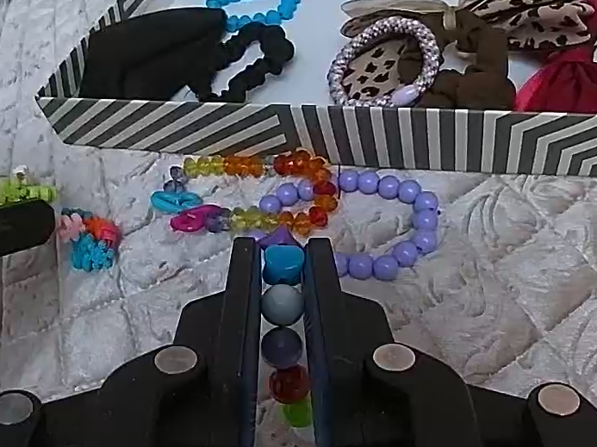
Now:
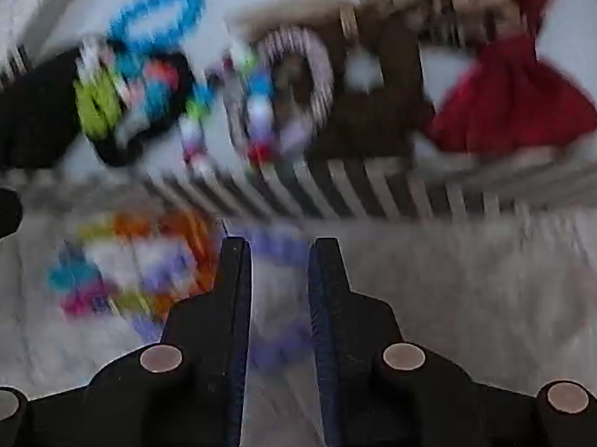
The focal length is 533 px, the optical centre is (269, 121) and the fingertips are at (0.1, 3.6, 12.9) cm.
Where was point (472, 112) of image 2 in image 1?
[546, 93]
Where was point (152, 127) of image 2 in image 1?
[252, 82]
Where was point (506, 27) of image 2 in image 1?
[574, 37]
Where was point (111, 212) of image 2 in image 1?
[219, 152]
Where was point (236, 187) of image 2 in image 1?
[344, 132]
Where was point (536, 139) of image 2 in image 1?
out of view
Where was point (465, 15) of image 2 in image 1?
[547, 20]
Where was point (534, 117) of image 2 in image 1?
[595, 98]
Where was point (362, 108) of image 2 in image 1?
[459, 80]
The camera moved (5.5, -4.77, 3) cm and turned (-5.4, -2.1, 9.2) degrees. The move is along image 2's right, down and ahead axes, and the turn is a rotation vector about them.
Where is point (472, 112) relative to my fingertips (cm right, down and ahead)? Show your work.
Same point in image 1: (546, 93)
Lens distortion: large, but it has little effect on this depth
With the camera's turn undone = (546, 93) rotated by (5.4, 2.1, -9.2) degrees = (563, -6)
Parallax in y = -6 - 112 = -118 px
Pixels from centre = -6 - 121 = -127 px
Depth = (focal length · move down - pixels from centre · move ahead) / parallax = (533 · (-4.77) - (-127) · 3) / (-118) = (-2542.41 - (-381)) / (-118) = -2161.41 / (-118) = 18.3 cm
Right of the camera ≈ 7.4 cm
Down from the camera ≈ -0.3 cm
Offset = (right, down, depth) - fingertips = (7.4, -0.3, 18.3) - (0.1, 3.6, 12.9) = (7.3, -3.9, 5.4) cm
Between the fingers? no
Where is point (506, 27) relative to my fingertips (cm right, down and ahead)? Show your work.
Same point in image 1: (574, 37)
Lens distortion: too large to triangulate
Depth ≈ 17.5 cm
Right of the camera ≈ 8.5 cm
Down from the camera ≈ -3.3 cm
Offset = (right, down, depth) - fingertips = (8.5, -3.3, 17.5) - (0.1, 3.6, 12.9) = (8.4, -6.9, 4.6) cm
Between the fingers? no
